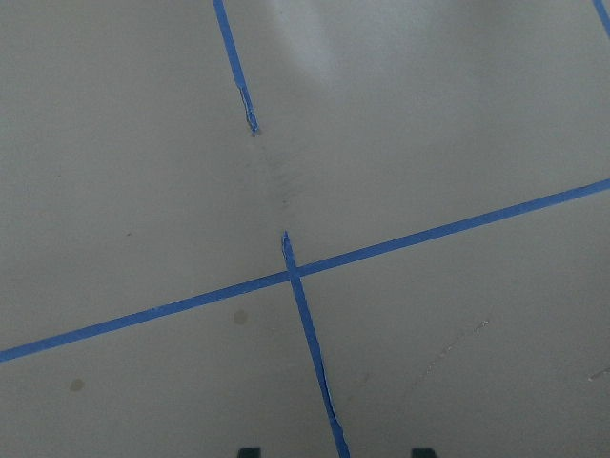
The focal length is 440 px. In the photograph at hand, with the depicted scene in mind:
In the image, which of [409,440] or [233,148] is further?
[233,148]

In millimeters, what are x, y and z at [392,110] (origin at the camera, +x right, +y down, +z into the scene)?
(88, -124, 452)

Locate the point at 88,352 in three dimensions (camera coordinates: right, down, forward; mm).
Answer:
(-201, 112, 409)

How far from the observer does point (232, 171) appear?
1.441 ft

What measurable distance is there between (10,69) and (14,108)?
0.04 meters

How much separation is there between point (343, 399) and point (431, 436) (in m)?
0.09

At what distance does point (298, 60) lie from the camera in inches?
18.11

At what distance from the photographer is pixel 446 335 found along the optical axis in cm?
41.6

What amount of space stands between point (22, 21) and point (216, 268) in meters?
0.34

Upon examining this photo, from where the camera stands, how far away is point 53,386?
403 mm

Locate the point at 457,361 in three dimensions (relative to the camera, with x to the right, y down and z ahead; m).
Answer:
(0.141, 0.120, 0.412)

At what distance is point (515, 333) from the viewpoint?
0.42m

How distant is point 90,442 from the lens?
39.6 centimetres

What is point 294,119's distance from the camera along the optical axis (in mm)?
449

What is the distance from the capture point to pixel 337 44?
0.46 m

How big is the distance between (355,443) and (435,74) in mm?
369

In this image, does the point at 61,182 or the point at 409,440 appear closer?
the point at 409,440

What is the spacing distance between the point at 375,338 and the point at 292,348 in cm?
7.8

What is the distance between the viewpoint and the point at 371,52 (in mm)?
463

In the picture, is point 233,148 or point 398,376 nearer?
point 398,376

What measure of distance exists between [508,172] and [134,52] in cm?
40.0
